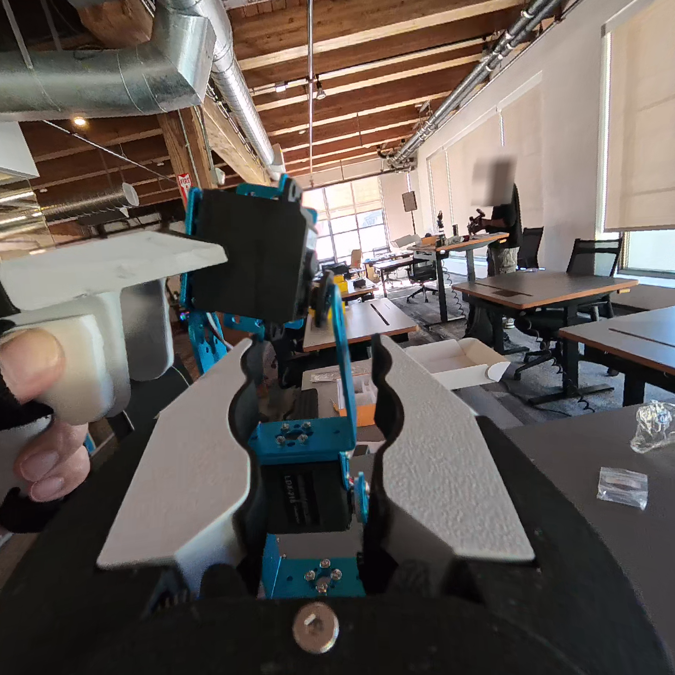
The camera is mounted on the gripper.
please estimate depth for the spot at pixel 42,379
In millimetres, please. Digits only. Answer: 115
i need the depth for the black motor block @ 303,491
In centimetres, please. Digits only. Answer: 15.6
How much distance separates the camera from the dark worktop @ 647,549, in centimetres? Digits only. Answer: 33.0
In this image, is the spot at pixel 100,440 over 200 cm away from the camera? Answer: yes
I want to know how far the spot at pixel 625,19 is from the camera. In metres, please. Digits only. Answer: 3.860
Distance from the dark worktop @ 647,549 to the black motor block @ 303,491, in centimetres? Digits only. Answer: 36.2
